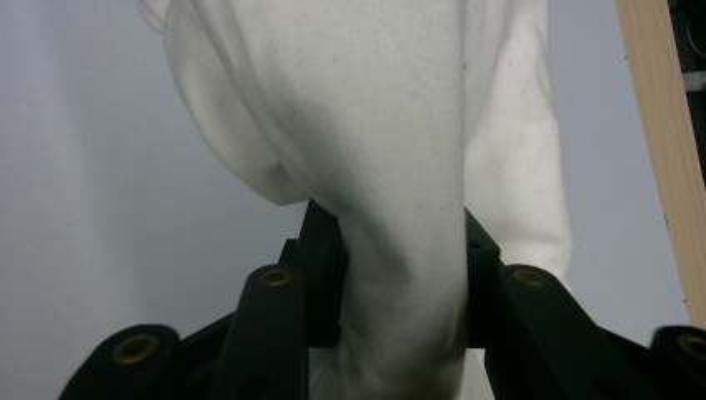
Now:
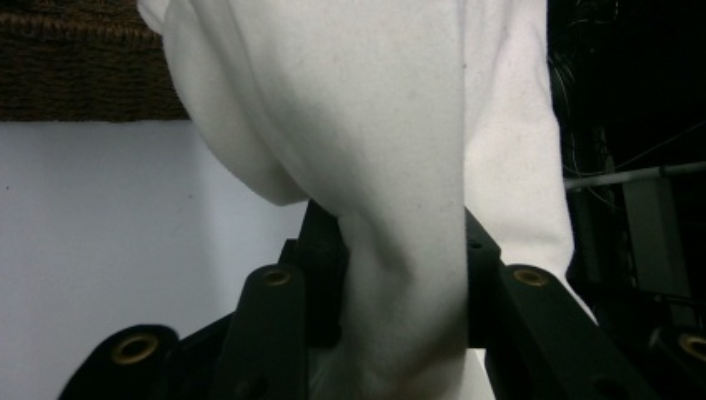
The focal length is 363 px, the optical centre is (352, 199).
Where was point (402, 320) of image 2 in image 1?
moved
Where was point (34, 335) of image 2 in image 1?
[85, 110]
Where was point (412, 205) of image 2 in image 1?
moved
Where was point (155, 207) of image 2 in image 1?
out of view
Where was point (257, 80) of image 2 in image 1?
moved
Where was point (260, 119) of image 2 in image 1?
moved
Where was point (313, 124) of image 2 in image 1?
moved
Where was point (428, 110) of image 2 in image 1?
moved
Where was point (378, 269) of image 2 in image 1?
moved
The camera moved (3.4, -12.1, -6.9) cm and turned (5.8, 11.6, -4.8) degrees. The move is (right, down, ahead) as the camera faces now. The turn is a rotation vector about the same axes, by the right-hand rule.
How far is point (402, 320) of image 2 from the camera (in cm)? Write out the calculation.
Same point in image 1: it moved, so can't triangulate
Estimated depth ≈ 7.2 cm
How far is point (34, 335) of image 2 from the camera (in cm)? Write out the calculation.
Same point in image 1: (85, 110)
Lens distortion: small
Without the rotation = (85, 110) rotated by (-5.8, -11.6, 4.8) degrees = (-31, 106)
Disparity in y = 106 − 335 = -229 px
Pixels from centre = 106 − 199 = -93 px
Depth = (focal length × move down − pixels from centre × move ahead) ÷ disparity = (363 × (-12.1) − (-93) × (-6.9)) ÷ (-229) = (-4392.3 − 641.7) ÷ (-229) = -5034 ÷ (-229) = 22.0 cm
